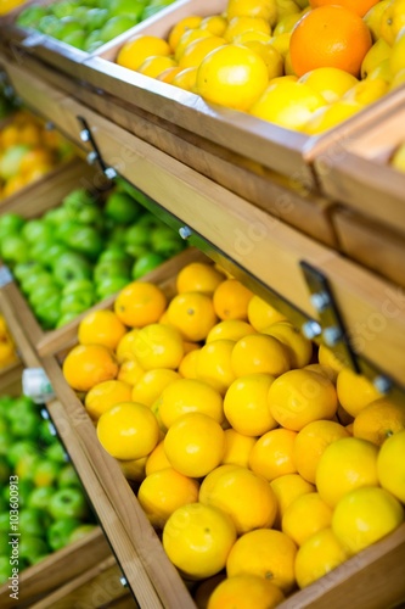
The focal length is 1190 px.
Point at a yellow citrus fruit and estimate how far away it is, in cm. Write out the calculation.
Position in the image: (240, 497)
Opposite edges: (207, 476), (274, 518)
Size in pixels = sqrt((274 - 207)^2 + (518 - 476)^2) = 79 px
True size ≈ 7.8 cm
Depth = focal length * true size / size in pixels = 1190 * 7.8 / 79 = 117.5 cm
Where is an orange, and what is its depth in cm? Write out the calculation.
Position in the image: (330, 40)
Opposite edges: (290, 48), (370, 34)
Size in pixels = sqrt((370 - 290)^2 + (48 - 34)^2) = 81 px
True size ≈ 7.8 cm
Depth = focal length * true size / size in pixels = 1190 * 7.8 / 81 = 114.6 cm
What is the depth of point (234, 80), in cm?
111.6
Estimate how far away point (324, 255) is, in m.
0.963
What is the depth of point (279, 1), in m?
1.419
